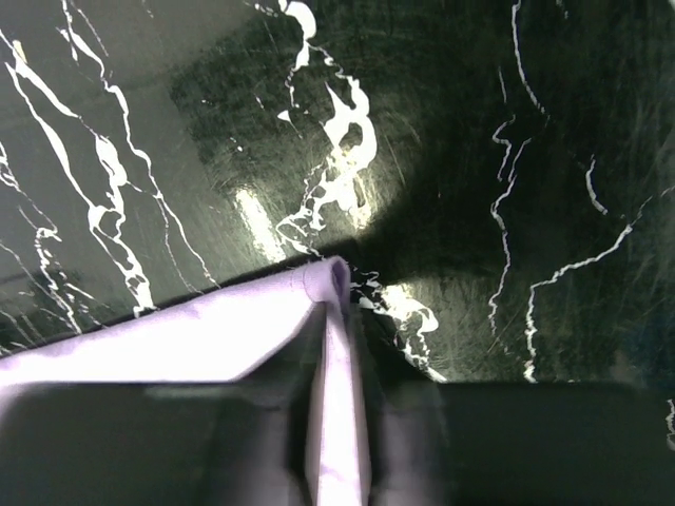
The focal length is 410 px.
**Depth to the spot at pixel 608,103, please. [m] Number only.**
0.101

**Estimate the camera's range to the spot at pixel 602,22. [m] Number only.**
0.093

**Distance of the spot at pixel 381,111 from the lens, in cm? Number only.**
12.1

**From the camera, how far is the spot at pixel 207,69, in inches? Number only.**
5.2

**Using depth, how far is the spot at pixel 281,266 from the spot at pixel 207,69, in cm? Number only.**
7.5

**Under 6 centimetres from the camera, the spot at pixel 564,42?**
No.

